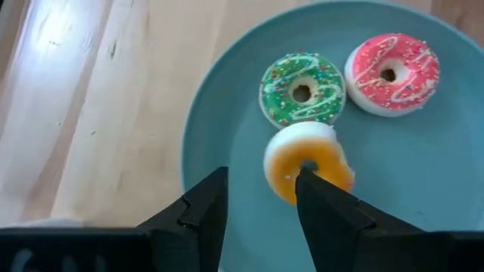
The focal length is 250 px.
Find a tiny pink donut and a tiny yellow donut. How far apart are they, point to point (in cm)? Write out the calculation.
Tiny pink donut: at (392, 67), depth: about 13.5 cm
Tiny yellow donut: at (305, 143), depth: about 11.8 cm
Gap in the image plane: about 6.7 cm
Depth gap = 13.5 - 11.8 = 1.7 cm
Distance = sqrt(gap in the image plane^2 + depth gap^2) = sqrt(6.7^2 + 1.7^2) = 6.9 cm
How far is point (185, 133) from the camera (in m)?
0.144
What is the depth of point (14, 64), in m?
0.186
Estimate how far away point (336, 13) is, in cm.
14.7
